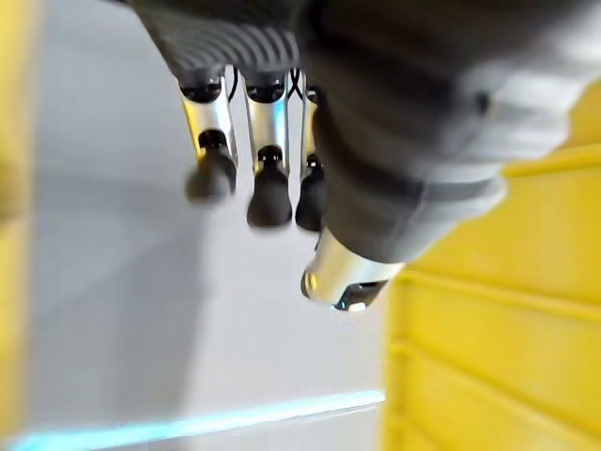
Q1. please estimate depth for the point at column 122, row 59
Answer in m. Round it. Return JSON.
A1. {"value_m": 0.65}

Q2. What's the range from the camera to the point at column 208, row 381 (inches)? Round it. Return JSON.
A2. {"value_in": 28}

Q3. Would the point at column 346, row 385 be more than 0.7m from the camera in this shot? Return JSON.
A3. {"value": true}

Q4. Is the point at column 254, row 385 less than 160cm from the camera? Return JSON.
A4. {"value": true}

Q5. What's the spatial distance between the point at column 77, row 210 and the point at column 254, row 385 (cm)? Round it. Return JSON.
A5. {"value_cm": 61}

